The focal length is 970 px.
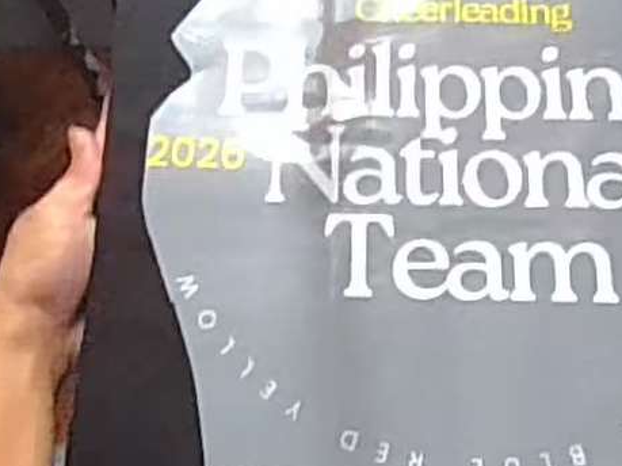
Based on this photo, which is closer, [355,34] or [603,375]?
[603,375]

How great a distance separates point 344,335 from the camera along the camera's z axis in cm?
50.7

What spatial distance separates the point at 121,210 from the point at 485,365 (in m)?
0.210

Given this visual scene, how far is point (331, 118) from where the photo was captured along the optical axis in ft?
1.775

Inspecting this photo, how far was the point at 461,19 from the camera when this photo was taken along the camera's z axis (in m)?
0.554

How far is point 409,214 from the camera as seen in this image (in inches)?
20.58

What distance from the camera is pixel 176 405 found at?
49.8cm

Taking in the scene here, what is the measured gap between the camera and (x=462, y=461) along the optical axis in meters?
0.485

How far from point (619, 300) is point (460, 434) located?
0.109 metres

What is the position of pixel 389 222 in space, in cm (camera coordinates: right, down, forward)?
(4.2, -0.6, 52.1)

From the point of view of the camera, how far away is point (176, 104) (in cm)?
54.5

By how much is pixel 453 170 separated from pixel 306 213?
0.083 metres

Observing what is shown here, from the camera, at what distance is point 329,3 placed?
0.558 metres

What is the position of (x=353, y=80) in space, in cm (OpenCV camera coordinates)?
(2.4, -8.7, 54.6)

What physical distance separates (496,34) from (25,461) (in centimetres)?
33.6

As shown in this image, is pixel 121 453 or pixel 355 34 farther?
pixel 355 34

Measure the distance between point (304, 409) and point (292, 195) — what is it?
113 millimetres

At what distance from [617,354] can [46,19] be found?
0.921 meters

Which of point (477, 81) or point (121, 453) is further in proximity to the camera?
point (477, 81)

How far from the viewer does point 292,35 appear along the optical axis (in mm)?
554

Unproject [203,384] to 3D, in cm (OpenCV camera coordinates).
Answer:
(-5.4, 7.6, 50.1)
